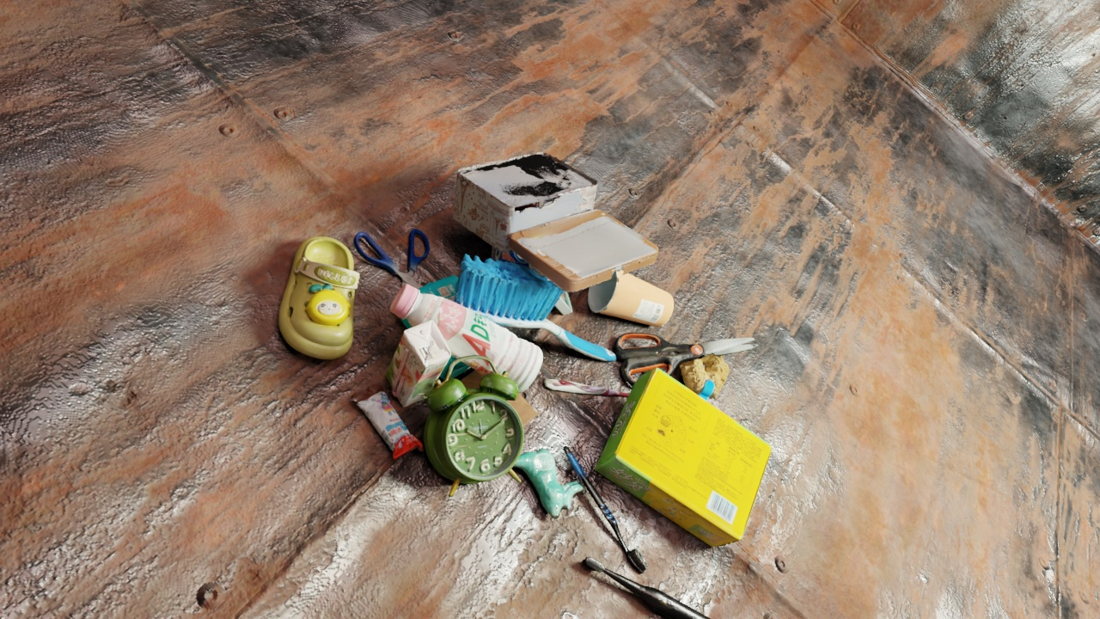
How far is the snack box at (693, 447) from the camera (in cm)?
109.0
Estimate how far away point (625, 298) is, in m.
1.211
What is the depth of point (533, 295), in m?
1.062
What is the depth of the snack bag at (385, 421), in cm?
94.6
